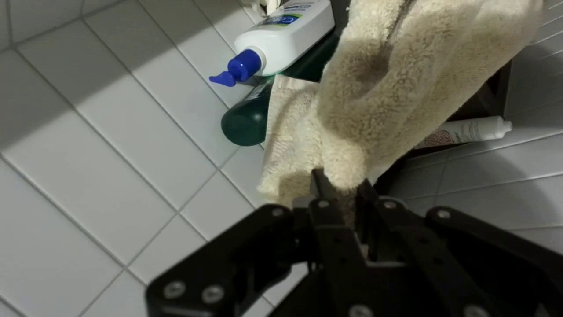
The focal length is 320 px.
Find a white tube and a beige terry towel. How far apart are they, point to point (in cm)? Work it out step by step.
White tube: pixel (481, 129), depth ≈ 44.1 cm
Beige terry towel: pixel (423, 49), depth ≈ 13.1 cm
Offset across the image ≈ 21.6 cm
Depth offset = 44.1 − 13.1 = 31.0 cm
Distance = √(offset across the image² + depth offset²) = √(21.6² + 31.0²) = 37.8 cm
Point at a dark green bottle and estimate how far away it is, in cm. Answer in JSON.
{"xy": [245, 118], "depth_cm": 36.1}
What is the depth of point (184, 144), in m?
0.38
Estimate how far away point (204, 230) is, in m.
0.37
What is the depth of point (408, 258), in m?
0.09
